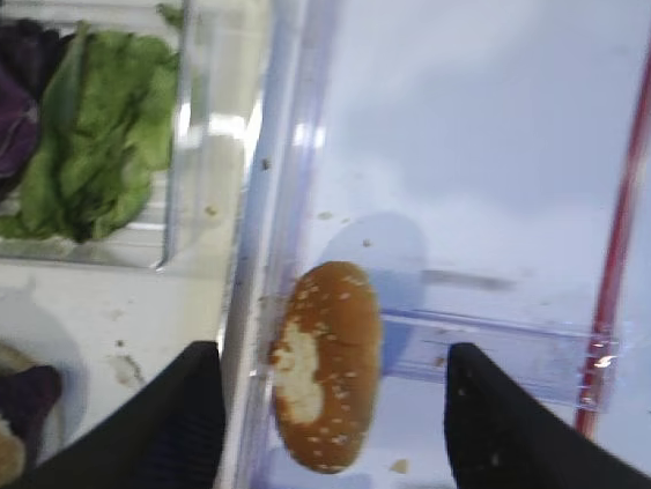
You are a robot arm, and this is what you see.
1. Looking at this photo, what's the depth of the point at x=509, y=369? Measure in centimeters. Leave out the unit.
30
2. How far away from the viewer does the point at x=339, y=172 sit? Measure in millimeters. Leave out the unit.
293
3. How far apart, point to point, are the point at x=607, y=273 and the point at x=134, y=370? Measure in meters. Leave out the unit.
0.25
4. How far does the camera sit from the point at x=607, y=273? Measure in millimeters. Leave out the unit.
289
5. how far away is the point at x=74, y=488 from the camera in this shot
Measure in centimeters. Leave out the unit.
7
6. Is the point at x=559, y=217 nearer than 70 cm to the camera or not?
yep
